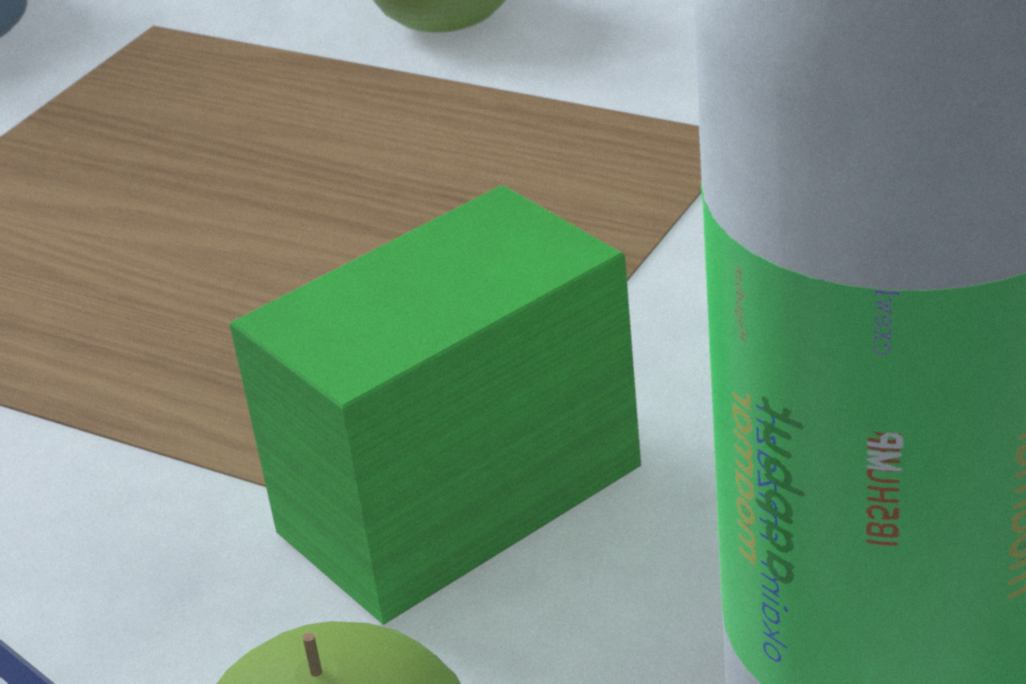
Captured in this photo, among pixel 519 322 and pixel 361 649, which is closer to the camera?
pixel 361 649

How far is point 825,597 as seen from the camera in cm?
38.2

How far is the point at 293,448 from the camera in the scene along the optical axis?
0.49m

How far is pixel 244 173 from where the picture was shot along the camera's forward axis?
68.4cm

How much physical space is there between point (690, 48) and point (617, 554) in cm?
27.7

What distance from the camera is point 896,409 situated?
349 mm

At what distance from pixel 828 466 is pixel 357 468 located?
0.457 ft

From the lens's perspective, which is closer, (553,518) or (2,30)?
(553,518)

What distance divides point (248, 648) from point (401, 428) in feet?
0.24

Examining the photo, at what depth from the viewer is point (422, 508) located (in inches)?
19.07

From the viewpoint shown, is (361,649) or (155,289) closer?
(361,649)

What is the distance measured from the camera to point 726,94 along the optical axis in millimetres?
335

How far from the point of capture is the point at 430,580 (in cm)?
49.8

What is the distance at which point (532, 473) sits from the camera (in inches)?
19.92

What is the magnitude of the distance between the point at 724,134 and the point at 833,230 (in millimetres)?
26

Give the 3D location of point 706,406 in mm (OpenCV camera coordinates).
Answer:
(55, 18, 555)

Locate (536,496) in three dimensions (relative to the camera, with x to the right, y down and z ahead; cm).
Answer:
(0.6, 4.0, 51.1)
